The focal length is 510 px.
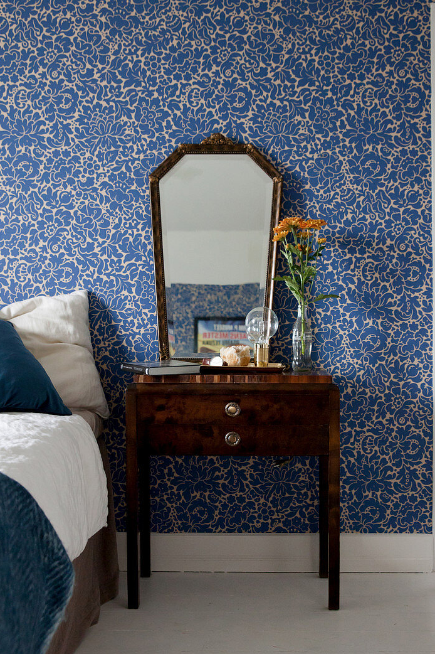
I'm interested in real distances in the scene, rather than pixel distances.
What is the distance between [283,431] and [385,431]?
0.62 meters

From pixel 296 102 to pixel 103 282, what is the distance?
107 cm

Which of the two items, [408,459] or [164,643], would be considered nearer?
[164,643]

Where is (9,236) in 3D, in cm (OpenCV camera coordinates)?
(-86, -37, 211)

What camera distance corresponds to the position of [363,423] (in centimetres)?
208

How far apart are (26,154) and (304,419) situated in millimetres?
1541

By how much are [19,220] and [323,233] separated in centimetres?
125

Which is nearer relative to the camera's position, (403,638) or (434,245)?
(403,638)

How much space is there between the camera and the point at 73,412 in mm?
1808

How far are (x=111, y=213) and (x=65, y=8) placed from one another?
2.82ft

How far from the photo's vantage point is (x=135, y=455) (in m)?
1.67

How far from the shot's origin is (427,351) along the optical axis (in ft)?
6.84

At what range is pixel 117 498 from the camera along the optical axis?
2.08 meters

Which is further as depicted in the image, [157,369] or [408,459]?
[408,459]

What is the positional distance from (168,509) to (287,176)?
1438 mm

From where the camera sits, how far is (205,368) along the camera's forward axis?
1779mm

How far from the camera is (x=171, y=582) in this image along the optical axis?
6.26 ft

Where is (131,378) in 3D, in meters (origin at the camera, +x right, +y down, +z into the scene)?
(-0.35, 0.21, 2.11)

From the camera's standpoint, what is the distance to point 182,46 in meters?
2.10

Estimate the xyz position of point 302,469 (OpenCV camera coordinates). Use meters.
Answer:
(0.35, 0.58, 2.08)

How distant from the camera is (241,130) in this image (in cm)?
209
